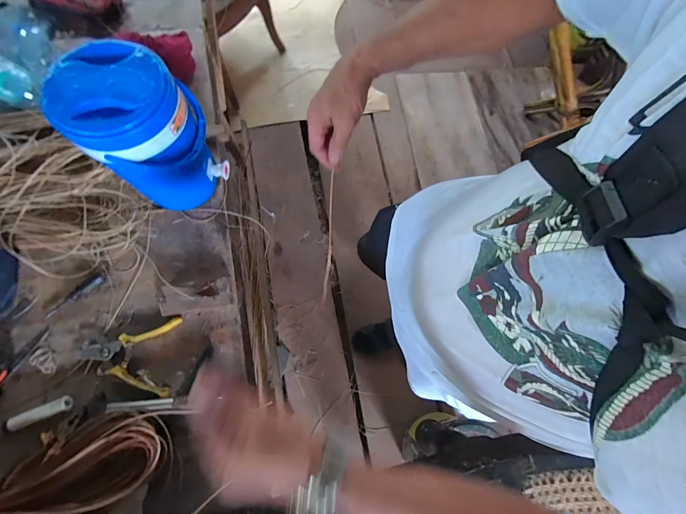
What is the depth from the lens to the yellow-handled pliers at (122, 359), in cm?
57.9
